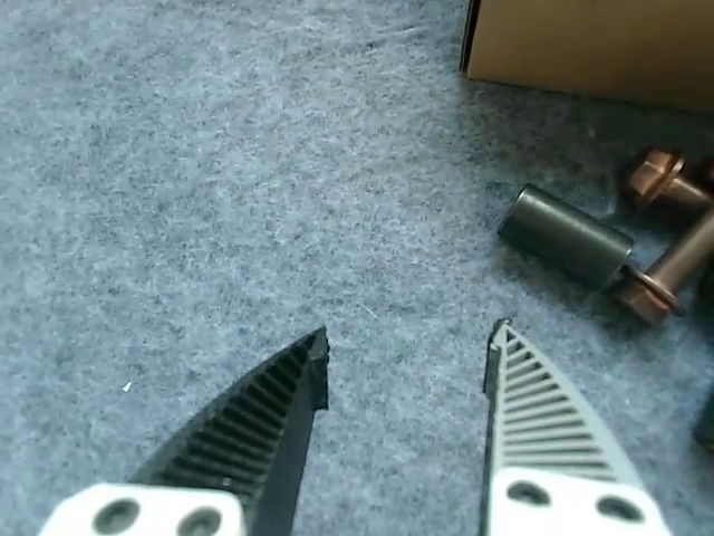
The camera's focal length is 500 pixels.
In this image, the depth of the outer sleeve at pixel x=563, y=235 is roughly 6 in.
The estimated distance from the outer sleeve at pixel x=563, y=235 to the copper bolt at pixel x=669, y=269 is 1 in.
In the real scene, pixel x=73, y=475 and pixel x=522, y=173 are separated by 7 in, point to point.
